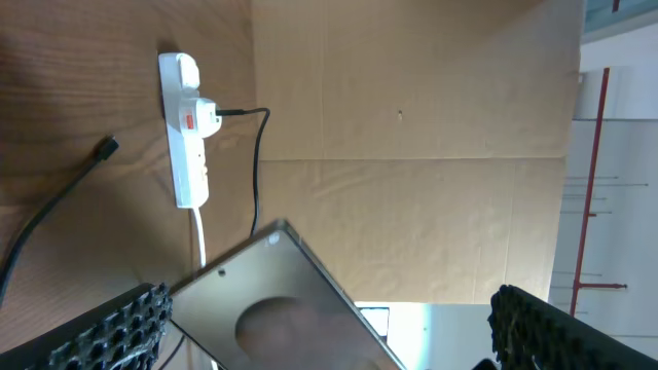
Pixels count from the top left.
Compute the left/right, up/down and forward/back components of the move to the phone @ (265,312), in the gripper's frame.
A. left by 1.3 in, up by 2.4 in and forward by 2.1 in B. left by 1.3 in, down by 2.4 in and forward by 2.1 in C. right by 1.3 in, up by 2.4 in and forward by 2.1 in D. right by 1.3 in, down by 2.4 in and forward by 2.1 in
B
